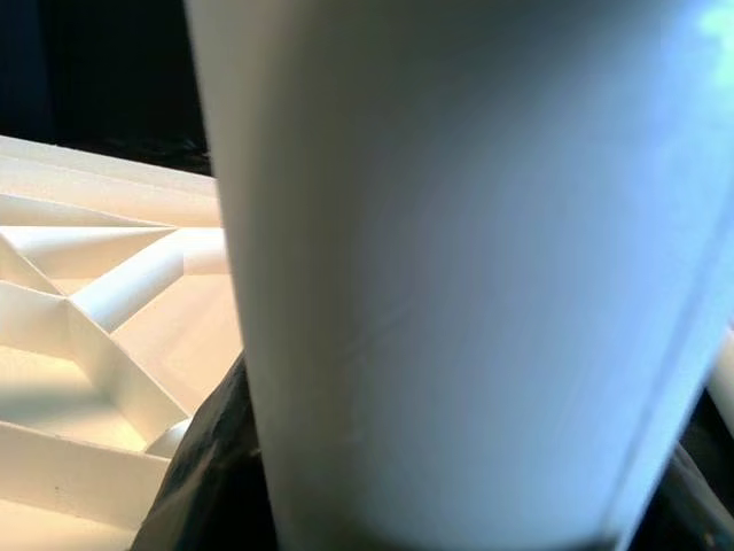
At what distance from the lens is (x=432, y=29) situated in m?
0.043

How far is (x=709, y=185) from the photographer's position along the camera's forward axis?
47mm

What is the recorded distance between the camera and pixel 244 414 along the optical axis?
6.5cm

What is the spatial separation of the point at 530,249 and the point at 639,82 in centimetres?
1.8

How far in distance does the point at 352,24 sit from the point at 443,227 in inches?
0.87

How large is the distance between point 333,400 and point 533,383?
0.024m

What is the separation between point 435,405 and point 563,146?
3.2 cm

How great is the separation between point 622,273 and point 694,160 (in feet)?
0.042

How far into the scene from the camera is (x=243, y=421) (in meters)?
0.064

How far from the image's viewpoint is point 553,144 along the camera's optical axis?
4.5cm

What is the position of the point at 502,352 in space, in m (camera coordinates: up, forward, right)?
(-0.010, 0.052, 0.015)

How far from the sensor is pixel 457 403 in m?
0.054

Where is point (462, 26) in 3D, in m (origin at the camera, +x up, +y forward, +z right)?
(0.022, 0.043, 0.009)

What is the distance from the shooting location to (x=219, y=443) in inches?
2.43

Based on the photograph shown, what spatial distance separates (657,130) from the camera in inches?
1.74

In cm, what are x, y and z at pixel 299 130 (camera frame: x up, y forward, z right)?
(1.5, 5.0, -0.7)

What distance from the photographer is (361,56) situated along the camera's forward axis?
0.151 feet
